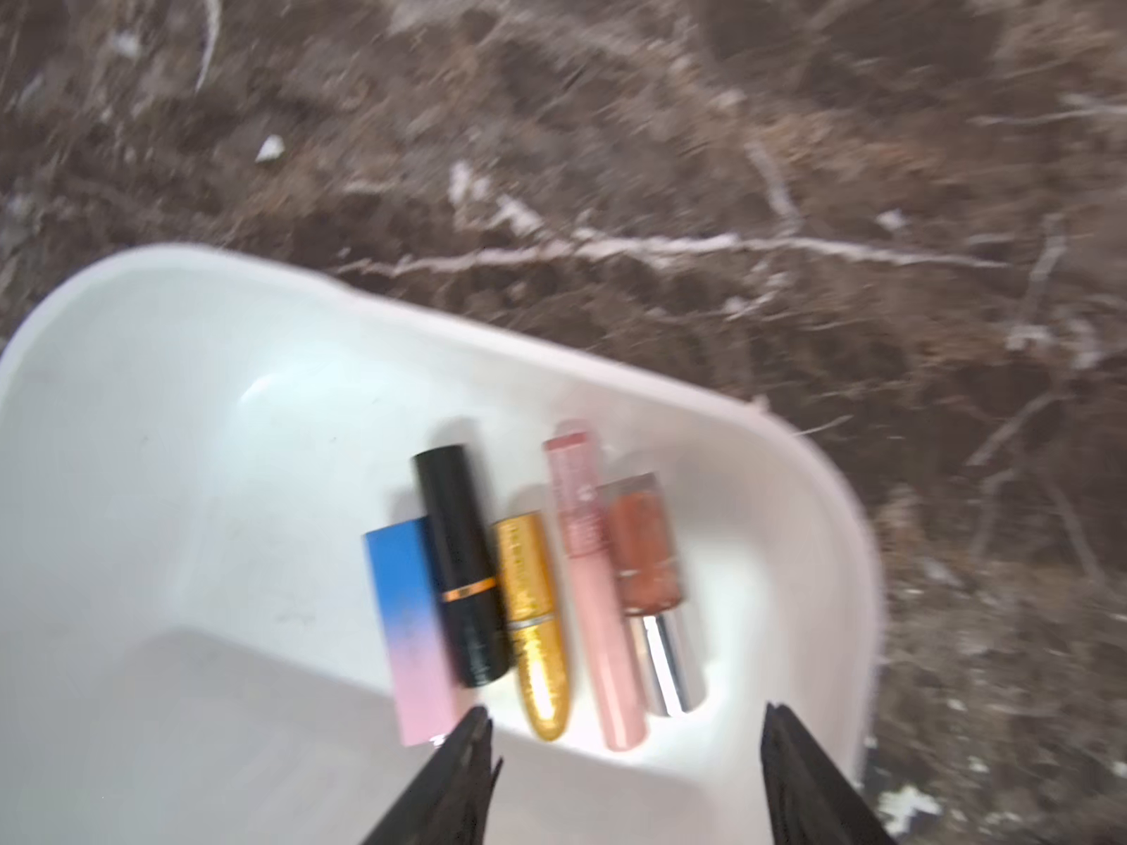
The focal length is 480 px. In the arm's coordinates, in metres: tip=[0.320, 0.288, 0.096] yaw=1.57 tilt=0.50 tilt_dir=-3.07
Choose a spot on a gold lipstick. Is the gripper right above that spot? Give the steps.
Gold lipstick: pixel (520, 538)
Spot straight below the gripper: (636, 589)
Error right in the image ≈ -0.041 m
Error up in the image ≈ 0.015 m
Image right, in the arm's axes = (cos(yaw), sin(yaw)) = (cos(1.57), sin(1.57)) = (0.001, 1.000)
Image up, in the arm's axes = (-sin(yaw), cos(yaw)) = (-1.000, 0.001)
Move = error right * image right + error up * image up = -0.041 * (0.001, 1.000) + 0.015 * (-1.000, 0.001) = (-0.015, -0.041) m
Goal = tip + move = (0.320, 0.288) + (-0.015, -0.041) = (0.305, 0.247) m
Distance to move = sqrt((-0.015)^2 + (-0.041)^2) = 0.044 m
Lined up (within 0.02 m)? 0.044 >= 0.02, so no
